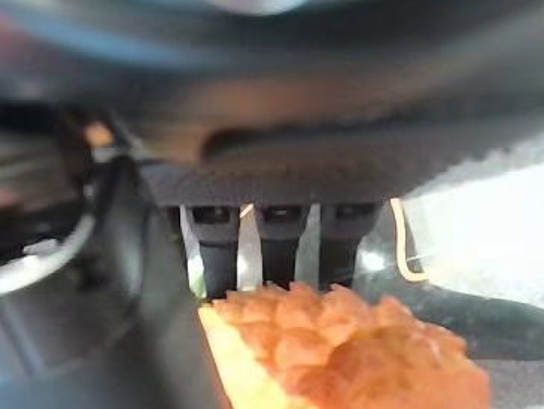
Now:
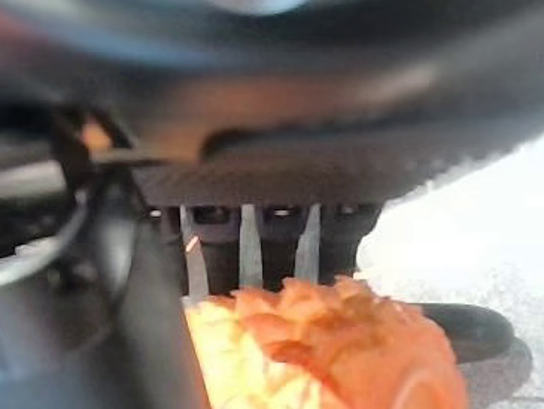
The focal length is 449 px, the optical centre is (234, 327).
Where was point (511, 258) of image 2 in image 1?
out of view
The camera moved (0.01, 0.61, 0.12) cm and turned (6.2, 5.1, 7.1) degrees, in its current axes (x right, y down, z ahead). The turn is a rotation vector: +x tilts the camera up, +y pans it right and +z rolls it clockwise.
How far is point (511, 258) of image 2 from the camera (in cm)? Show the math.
Same point in image 1: out of view, so can't triangulate
Depth by eye ≈ 17.4 cm
